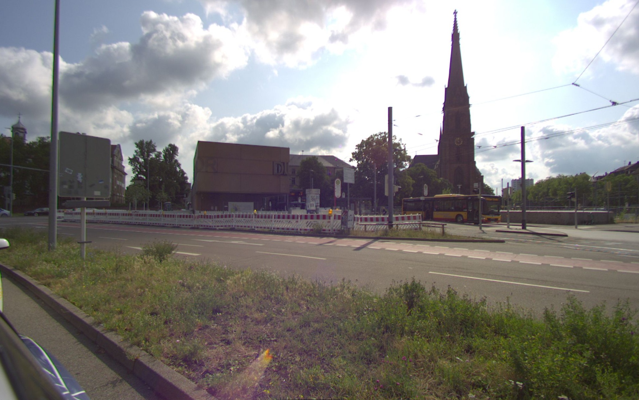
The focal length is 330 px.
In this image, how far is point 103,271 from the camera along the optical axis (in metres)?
7.33

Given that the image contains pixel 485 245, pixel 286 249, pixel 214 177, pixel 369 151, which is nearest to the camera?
pixel 286 249

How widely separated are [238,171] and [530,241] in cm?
2492

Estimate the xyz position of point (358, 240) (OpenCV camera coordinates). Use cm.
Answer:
(201, 185, 1506)

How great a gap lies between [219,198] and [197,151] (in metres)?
5.53

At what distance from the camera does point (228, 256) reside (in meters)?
10.6

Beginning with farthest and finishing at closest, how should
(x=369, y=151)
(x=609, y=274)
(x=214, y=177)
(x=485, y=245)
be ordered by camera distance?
(x=369, y=151)
(x=214, y=177)
(x=485, y=245)
(x=609, y=274)

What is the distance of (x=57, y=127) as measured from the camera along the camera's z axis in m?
10.1

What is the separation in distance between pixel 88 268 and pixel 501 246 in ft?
45.9

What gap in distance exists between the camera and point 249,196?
121 ft

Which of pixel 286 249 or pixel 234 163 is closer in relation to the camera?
pixel 286 249

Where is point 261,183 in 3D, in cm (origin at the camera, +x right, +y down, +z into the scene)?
(-534, -152, 3349)

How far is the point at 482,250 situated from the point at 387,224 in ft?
33.3

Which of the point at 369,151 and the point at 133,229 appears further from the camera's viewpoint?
the point at 369,151

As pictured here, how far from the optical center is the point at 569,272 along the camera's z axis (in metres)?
7.96

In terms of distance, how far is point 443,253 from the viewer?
11.1 m

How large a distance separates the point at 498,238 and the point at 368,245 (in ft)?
31.5

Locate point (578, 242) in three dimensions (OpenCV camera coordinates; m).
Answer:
(12.36, 1.98, 15.58)

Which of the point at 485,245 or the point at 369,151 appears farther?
the point at 369,151

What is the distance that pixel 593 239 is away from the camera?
16.9m

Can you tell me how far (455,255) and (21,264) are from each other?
11.4 meters

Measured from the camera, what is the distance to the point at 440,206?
119 feet

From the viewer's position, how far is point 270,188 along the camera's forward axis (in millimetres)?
33778
